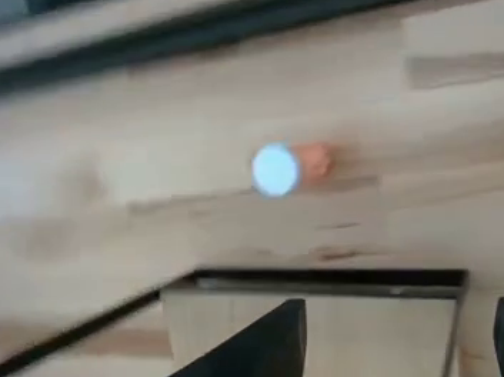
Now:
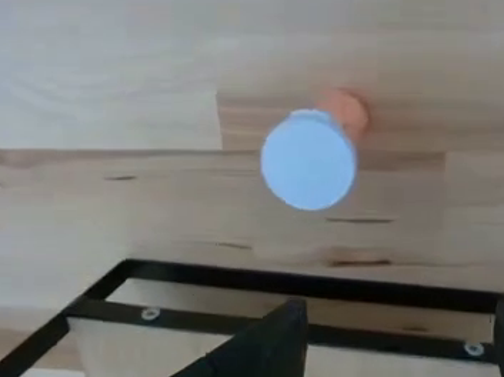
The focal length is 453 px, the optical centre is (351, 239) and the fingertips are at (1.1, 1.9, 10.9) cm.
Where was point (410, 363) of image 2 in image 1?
[371, 302]
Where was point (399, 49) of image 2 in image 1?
[341, 117]
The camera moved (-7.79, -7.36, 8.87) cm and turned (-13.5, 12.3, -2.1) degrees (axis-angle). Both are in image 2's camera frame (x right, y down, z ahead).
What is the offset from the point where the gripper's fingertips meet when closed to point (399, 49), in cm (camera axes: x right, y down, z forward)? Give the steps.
Same point in image 1: (341, 117)
Lens distortion: small
Corrected for the turn = (341, 117) rotated by (13.5, -12.3, 2.1) degrees = (242, -16)
Parallax in x = 242 - 399 = -157 px
Pixels from centre = 242 - 351 = -109 px
Depth = (focal length * move right - pixels from centre * move ahead) / parallax = (453 * (-7.79) - (-109) * 8.87) / (-157) = (-3528.87 - (-966.83)) / (-157) = -2562.04 / (-157) = 16.3 cm
Right of the camera = (x - centre x) * depth / focal length = (399 - 351) * 16.3 / 453 = 1.7 cm
Down from the camera = (y - centre y) * depth / focal length = (49 - 239) * 16.3 / 453 = -6.8 cm
Offset = (right, down, depth) - fingertips = (1.7, -6.8, 16.3) - (1.1, 1.9, 10.9) = (0.6, -8.7, 5.4) cm
Is that point where the fingertips would close? no
